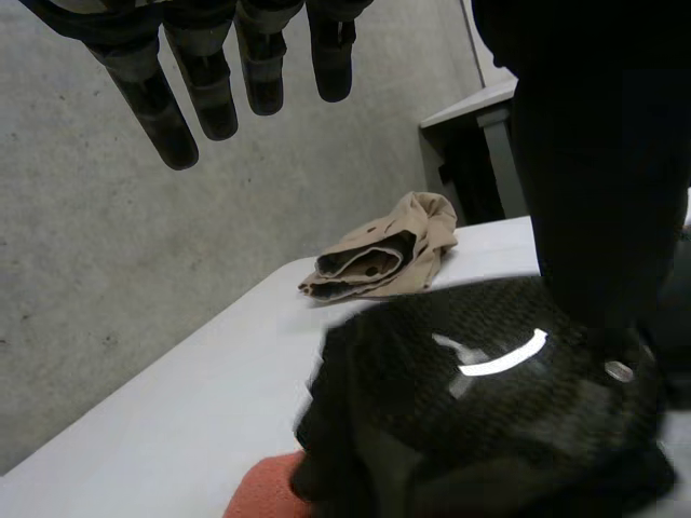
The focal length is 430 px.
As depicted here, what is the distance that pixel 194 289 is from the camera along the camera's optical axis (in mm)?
816

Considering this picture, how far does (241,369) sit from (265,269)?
1.388 ft

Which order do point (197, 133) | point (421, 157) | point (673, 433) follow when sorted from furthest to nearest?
point (421, 157) > point (197, 133) > point (673, 433)

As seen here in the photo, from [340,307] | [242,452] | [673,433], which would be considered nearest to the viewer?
[673,433]

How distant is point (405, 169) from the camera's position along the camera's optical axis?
1601 mm

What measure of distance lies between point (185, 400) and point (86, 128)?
0.476m

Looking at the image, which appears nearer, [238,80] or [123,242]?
[123,242]

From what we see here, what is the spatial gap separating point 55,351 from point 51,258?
0.137 m

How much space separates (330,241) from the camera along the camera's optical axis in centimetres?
117.9

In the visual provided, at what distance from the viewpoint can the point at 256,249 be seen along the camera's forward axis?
954 mm

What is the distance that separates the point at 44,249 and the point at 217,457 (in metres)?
0.437

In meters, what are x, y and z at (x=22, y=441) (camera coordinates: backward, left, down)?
(-0.571, 0.441, 0.244)

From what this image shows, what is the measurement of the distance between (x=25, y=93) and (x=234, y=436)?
0.597m

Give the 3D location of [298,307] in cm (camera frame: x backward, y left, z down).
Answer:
(-70.4, 8.0, 7.4)

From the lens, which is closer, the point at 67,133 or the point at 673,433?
the point at 673,433

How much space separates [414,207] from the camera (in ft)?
2.117

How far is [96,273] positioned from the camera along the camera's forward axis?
26.57 inches

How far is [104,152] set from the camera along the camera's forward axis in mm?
707

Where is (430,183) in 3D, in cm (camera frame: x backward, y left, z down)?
(-176.5, -34.8, -32.8)

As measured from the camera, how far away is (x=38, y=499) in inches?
18.13

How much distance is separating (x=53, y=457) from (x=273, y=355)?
1.018ft

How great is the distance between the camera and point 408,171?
1617 mm

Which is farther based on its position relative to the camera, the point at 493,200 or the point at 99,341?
the point at 493,200
